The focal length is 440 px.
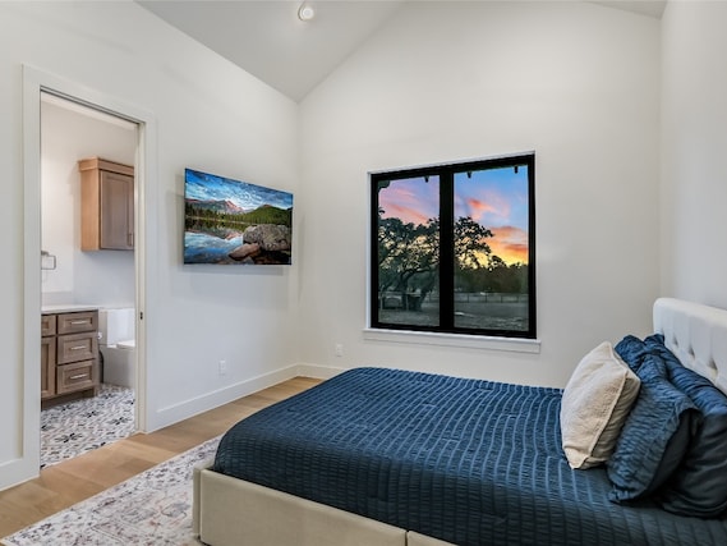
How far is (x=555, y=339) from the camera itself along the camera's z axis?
3.64 metres

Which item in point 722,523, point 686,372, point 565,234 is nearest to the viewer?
point 722,523

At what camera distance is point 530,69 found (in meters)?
3.70

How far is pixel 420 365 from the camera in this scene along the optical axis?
13.7 feet

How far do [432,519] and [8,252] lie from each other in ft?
8.24

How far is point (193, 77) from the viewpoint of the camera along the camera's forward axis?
3.49m

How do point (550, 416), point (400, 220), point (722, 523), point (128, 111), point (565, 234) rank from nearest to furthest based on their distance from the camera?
point (722, 523) → point (550, 416) → point (128, 111) → point (565, 234) → point (400, 220)

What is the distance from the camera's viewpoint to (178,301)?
339 centimetres

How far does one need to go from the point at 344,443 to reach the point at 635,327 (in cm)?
276

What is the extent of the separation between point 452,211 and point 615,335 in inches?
66.9

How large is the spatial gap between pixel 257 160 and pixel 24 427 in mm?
2740

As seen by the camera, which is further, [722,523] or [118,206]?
[118,206]

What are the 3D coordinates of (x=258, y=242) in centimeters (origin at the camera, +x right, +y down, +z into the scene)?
(-97, -28, 405)

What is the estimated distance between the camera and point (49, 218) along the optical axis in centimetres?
436

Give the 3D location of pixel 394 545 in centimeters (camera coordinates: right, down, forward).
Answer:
(10, 91, 147)

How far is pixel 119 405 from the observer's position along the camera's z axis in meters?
3.78

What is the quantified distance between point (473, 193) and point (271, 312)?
2.25 meters

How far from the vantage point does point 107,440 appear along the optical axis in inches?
119

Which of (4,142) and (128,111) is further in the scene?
(128,111)

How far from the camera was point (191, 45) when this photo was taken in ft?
11.3

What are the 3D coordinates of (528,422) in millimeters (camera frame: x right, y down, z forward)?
(717, 651, 1920)

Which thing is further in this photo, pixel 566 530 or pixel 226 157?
pixel 226 157

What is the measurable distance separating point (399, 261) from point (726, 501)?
3.38m
